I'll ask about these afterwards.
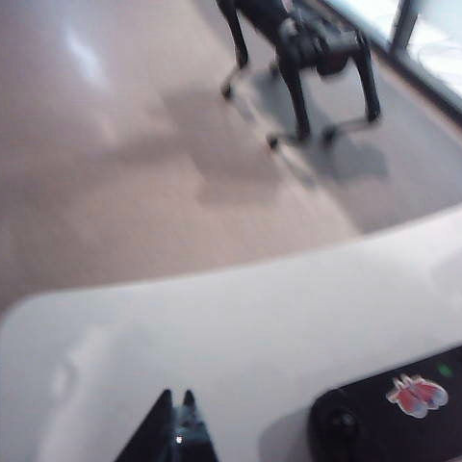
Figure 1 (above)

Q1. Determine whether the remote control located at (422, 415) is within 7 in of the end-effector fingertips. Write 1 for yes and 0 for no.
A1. 0

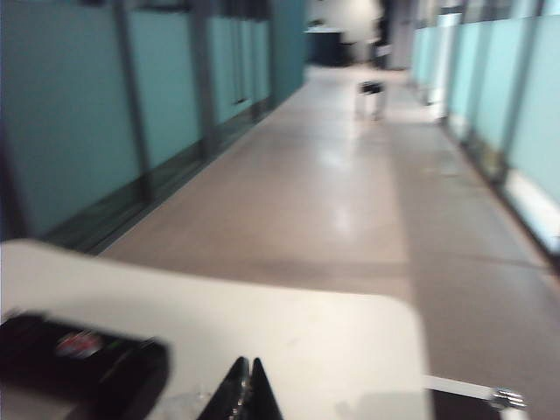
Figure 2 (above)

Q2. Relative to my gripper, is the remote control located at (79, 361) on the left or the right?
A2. Left

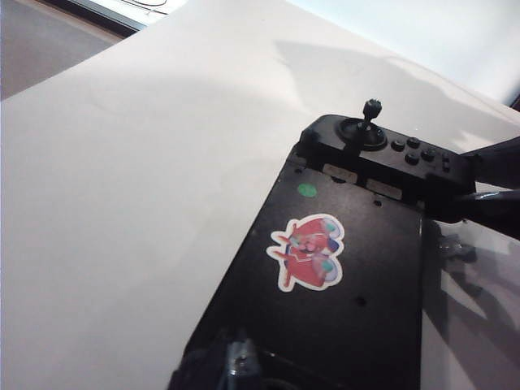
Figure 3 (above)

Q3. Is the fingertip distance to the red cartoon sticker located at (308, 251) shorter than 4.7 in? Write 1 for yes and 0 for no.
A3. 1

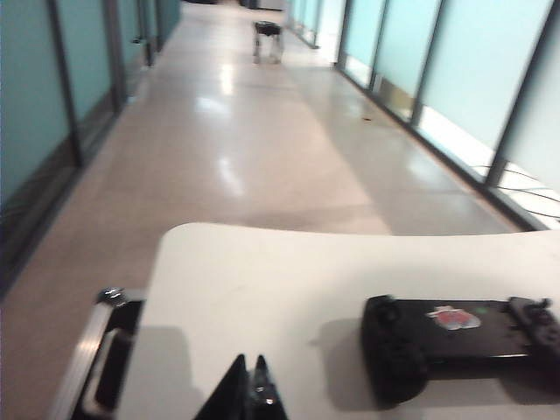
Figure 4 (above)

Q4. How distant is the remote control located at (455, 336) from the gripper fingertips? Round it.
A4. 14 in

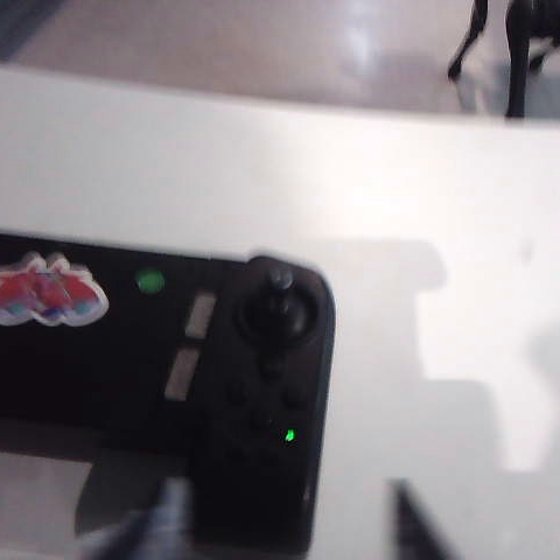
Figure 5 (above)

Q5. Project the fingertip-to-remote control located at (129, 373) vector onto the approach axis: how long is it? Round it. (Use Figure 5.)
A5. 3 in

